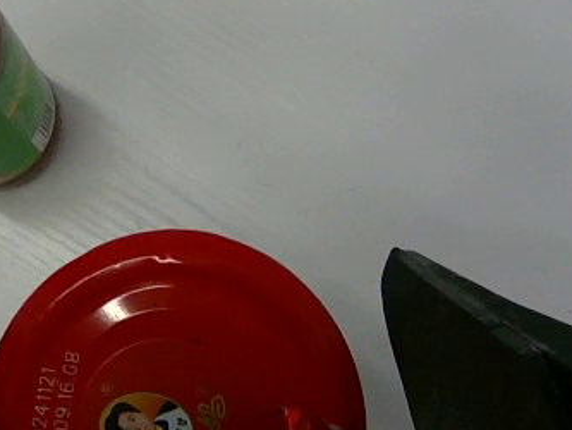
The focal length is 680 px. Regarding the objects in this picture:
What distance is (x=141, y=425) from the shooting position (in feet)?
0.358

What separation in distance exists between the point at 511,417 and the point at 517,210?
7.20 inches

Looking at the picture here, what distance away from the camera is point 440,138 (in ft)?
0.878

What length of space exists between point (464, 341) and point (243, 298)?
3.5 cm

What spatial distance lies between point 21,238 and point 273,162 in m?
0.099

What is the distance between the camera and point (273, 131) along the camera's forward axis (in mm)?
259

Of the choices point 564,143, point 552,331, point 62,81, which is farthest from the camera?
point 564,143

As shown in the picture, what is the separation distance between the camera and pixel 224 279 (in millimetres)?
116

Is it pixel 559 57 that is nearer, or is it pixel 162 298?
pixel 162 298

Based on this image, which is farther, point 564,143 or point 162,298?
point 564,143

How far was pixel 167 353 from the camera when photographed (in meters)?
0.111

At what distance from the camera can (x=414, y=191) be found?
0.866ft

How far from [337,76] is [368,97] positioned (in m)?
0.014

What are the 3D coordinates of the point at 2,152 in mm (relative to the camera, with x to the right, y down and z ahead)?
(-88, -19, 200)

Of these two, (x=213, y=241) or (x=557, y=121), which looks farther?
(x=557, y=121)

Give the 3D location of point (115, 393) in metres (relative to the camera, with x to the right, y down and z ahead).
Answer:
(-0.028, 0.029, 0.110)

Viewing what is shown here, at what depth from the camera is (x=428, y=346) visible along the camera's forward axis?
0.413 feet

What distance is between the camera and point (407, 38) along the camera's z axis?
10.68 inches

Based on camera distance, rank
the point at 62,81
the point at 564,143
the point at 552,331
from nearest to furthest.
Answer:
the point at 552,331 < the point at 62,81 < the point at 564,143

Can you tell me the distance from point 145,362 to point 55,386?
0.016 meters

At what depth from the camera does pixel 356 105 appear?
10.43 inches

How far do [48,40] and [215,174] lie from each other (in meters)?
0.085

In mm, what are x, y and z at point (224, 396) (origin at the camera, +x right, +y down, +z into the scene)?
(-10, 29, 111)
